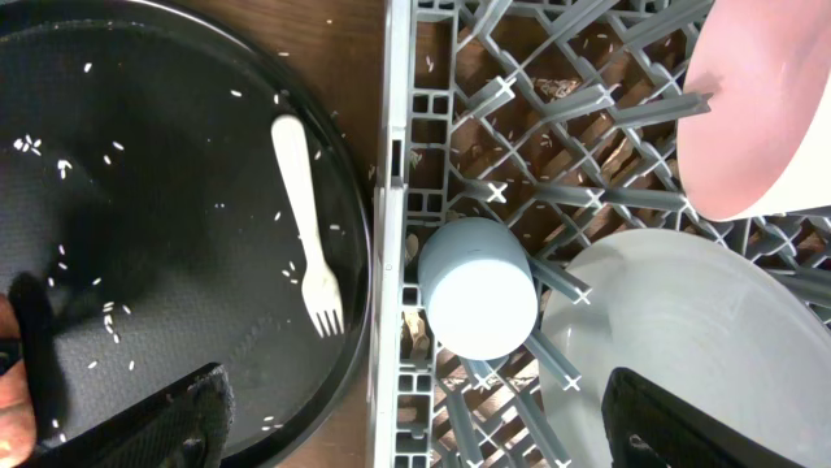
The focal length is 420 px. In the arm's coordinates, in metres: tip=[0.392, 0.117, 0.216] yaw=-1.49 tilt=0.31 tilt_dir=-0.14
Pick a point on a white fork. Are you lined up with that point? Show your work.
White fork: pixel (321, 291)
Spot straight below the gripper: (396, 272)
Offset right in the image ≈ -0.052 m
Offset up in the image ≈ -0.034 m
Image right, in the arm's axes = (cos(yaw), sin(yaw)) = (cos(-1.49), sin(-1.49)) = (0.081, -0.997)
Image up, in the arm's axes = (-sin(yaw), cos(yaw)) = (0.997, 0.081)
Move = offset right × image right + offset up × image up = -0.052 × (0.081, -0.997) + (-0.034) × (0.997, 0.081) = (-0.038, 0.049) m
Goal = tip + move = (0.392, 0.117) + (-0.038, 0.049) = (0.354, 0.166) m
Length of the move = √((-0.038)² + 0.049²) = 0.062 m
Lined up (within 0.02 m)? 0.062 ≥ 0.02, so no
